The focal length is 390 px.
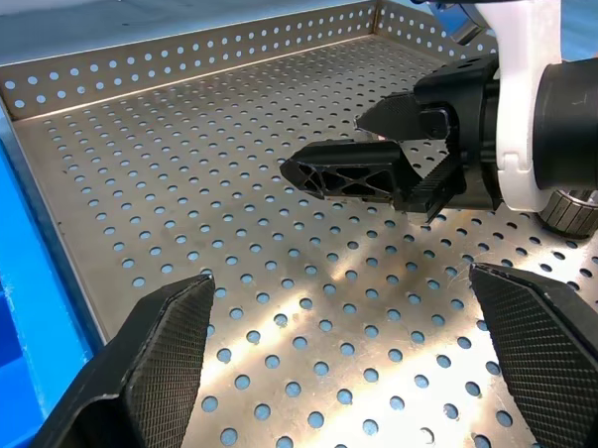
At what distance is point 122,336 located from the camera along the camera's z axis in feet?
0.231

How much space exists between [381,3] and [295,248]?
0.369 m

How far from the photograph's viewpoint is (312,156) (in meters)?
0.174

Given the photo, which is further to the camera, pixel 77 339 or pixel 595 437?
pixel 77 339

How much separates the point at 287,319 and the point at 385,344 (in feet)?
0.157

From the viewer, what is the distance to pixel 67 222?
0.756 ft

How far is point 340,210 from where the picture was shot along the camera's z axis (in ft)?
0.811

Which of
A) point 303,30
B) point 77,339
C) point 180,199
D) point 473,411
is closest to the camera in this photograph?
point 77,339

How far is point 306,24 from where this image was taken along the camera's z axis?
41.5 centimetres

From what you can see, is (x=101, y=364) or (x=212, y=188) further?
(x=212, y=188)

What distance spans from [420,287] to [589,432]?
5.76 inches

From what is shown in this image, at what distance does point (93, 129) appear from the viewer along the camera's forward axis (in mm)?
301

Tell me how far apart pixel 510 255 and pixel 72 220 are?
257 mm

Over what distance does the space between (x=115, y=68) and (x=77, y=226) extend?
0.166m

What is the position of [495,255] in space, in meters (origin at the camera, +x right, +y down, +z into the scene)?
(0.114, 0.018, 0.225)

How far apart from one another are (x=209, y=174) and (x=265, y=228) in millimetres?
64

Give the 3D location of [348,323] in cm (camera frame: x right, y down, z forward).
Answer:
(2.4, 4.8, 18.9)

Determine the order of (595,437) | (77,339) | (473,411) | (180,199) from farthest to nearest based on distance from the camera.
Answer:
1. (180,199)
2. (473,411)
3. (77,339)
4. (595,437)

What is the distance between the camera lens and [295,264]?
8.46 inches

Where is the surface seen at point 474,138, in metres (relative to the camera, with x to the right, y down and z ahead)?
(0.063, -0.031, 0.140)

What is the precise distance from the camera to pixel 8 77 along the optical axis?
288 millimetres

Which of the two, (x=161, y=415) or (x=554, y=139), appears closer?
(x=161, y=415)

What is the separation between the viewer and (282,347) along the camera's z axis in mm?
179
